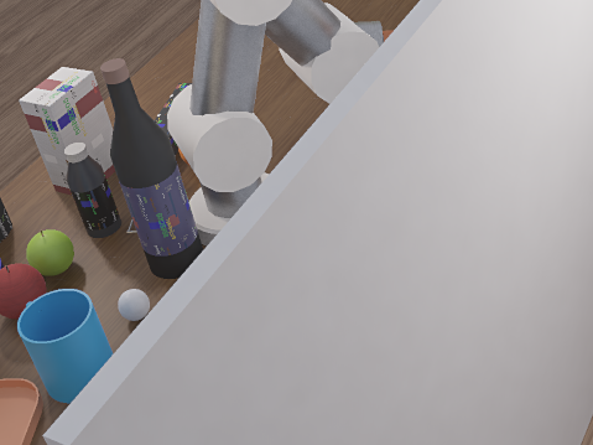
distance camera to the bottle at pixel column 150, row 180 (cm):
114.9
camera range to the point at column 22, row 439 (cm):
104.8
the point at column 268, row 160 depth from viewpoint (cm):
121.6
